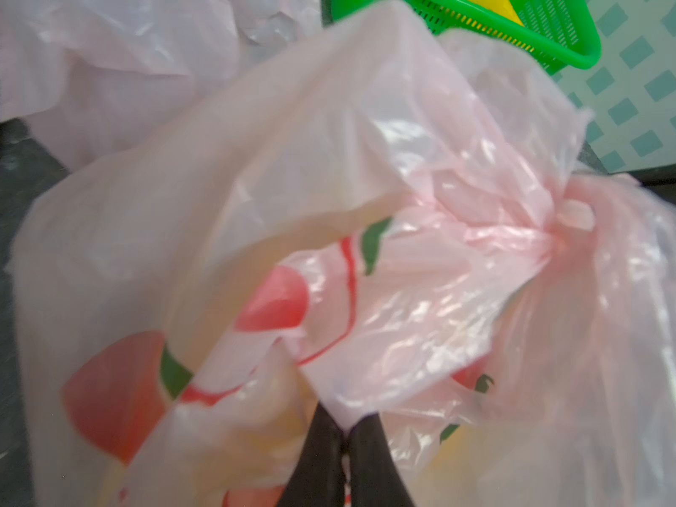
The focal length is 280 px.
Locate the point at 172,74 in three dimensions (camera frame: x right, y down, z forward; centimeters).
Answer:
(-7.6, -7.8, 13.1)

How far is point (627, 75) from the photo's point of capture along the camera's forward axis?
0.433 m

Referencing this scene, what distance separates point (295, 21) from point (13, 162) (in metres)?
0.219

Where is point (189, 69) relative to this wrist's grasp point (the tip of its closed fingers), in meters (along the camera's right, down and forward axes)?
(-0.074, -0.131, 0.039)

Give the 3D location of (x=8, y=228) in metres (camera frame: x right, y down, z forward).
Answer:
(-0.218, -0.016, 0.192)

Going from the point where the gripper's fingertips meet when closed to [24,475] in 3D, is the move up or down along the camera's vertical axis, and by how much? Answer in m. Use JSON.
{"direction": "down", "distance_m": 0.067}

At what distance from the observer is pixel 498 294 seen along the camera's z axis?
0.225 ft

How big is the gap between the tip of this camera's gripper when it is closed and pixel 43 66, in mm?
173

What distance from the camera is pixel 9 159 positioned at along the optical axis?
20.4cm

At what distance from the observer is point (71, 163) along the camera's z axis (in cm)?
15.2

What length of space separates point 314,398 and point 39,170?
260 mm

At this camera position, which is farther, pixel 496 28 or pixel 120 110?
pixel 496 28

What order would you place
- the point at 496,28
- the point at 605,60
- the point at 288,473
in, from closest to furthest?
1. the point at 288,473
2. the point at 496,28
3. the point at 605,60

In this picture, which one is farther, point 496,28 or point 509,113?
point 496,28

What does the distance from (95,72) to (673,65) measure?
677 mm

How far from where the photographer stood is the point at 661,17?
0.384 m

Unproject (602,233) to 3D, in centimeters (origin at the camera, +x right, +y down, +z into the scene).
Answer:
(7.0, -0.5, 7.3)

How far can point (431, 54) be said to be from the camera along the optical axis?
6.5 cm

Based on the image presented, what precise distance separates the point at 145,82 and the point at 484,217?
0.160m

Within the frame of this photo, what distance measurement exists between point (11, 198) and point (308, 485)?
0.887ft

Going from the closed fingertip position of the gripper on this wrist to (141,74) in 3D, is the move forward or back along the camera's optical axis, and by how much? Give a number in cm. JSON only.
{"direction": "forward", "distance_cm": 3.6}

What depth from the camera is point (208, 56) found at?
0.143 meters

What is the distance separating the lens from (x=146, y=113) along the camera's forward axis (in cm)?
14.8

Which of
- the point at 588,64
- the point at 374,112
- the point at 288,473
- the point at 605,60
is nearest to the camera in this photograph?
the point at 374,112

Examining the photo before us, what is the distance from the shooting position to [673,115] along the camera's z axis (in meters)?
0.409

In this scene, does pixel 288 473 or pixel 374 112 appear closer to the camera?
pixel 374 112

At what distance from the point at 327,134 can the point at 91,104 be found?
14.2 centimetres
